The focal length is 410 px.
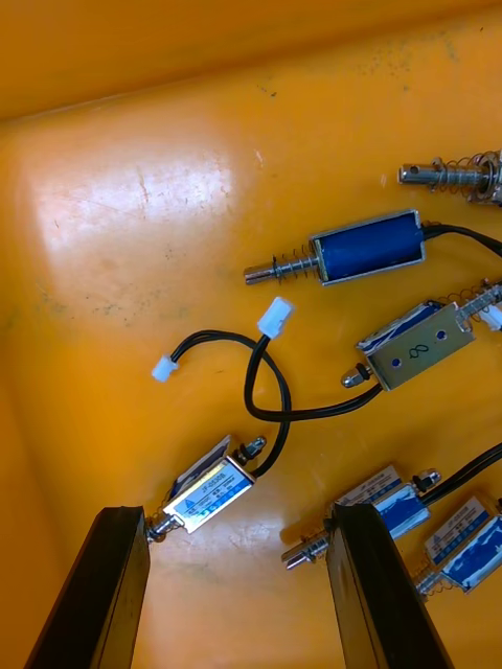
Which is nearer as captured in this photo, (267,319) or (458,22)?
(267,319)

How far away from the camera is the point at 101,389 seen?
14.2 centimetres

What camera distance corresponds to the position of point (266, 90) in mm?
121

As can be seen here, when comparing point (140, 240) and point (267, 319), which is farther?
point (140, 240)

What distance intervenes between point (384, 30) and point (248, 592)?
7.57 inches

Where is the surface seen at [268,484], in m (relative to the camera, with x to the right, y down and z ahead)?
(0.009, 0.057, 0.145)

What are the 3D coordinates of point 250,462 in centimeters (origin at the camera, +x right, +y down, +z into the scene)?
(0.3, 4.7, 14.1)

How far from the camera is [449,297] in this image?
0.128 meters

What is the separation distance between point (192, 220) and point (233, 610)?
14.6cm

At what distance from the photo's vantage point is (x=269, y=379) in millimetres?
138

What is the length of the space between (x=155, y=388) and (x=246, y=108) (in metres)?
0.094

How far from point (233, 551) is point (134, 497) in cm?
4.2

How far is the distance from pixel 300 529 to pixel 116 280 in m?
0.109

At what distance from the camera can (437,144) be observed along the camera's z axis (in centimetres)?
12.1

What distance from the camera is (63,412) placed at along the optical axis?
0.145 metres

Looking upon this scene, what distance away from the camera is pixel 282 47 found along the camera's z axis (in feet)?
0.377

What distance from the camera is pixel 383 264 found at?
11.7cm

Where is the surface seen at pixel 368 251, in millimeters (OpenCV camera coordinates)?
(36, -21, 116)

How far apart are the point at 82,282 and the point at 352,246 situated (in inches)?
3.41

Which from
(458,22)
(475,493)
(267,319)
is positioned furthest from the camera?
(475,493)

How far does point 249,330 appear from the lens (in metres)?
0.135

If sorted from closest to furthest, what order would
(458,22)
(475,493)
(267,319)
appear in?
1. (267,319)
2. (458,22)
3. (475,493)

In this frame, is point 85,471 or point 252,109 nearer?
point 252,109
